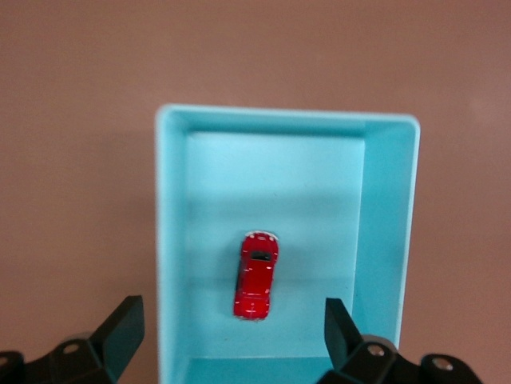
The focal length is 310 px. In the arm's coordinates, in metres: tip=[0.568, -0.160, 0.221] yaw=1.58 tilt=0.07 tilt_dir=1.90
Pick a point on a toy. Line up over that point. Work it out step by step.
Toy: pixel (259, 246)
Where the gripper would land: (235, 224)
Offset right in the picture ≈ 0.030 m
Offset up in the picture ≈ -0.022 m
Picture right, in the arm's axes = (cos(yaw), sin(yaw)) = (cos(1.58), sin(1.58)) = (-0.009, 1.000)
Picture up, in the arm's axes = (-sin(yaw), cos(yaw)) = (-1.000, -0.009)
Move = offset right × picture right + offset up × picture up = 0.030 × (-0.009, 1.000) + (-0.022) × (-1.000, -0.009) = (0.022, 0.030) m
Target = tip + move = (0.568, -0.160) + (0.022, 0.030) = (0.590, -0.130) m
Length of the move = √(0.022² + 0.030²) = 0.037 m
Lined up before the move (within 0.02 m)? 0.037 ≥ 0.02, so no
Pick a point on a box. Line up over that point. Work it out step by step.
Box: pixel (323, 180)
Where the gripper would land: (235, 224)
Offset right in the picture ≈ 0.113 m
Offset up in the picture ≈ 0.053 m
Picture right, in the arm's axes = (cos(yaw), sin(yaw)) = (cos(1.58), sin(1.58)) = (-0.009, 1.000)
Picture up, in the arm's axes = (-sin(yaw), cos(yaw)) = (-1.000, -0.009)
Move = offset right × picture right + offset up × picture up = 0.113 × (-0.009, 1.000) + 0.053 × (-1.000, -0.009) = (-0.054, 0.113) m
Target = tip + move = (0.568, -0.160) + (-0.054, 0.113) = (0.514, -0.047) m
Length of the move = √((-0.054)² + 0.113²) = 0.125 m
Lined up before the move (within 0.02 m)? 0.125 ≥ 0.02, so no
